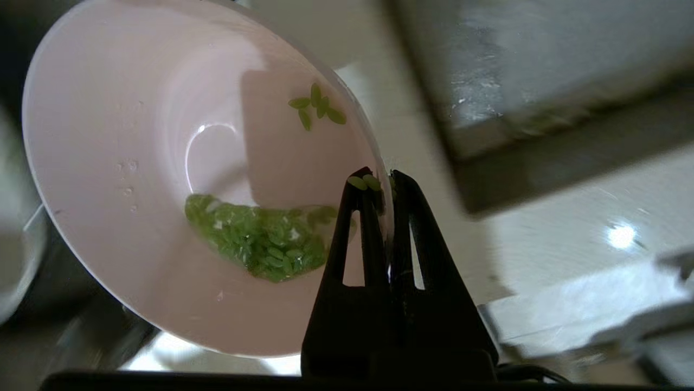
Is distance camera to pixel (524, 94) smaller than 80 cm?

Yes

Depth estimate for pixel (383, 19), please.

Approx. 33.5 cm

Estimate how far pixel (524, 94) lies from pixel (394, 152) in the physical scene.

Approx. 26.8 cm

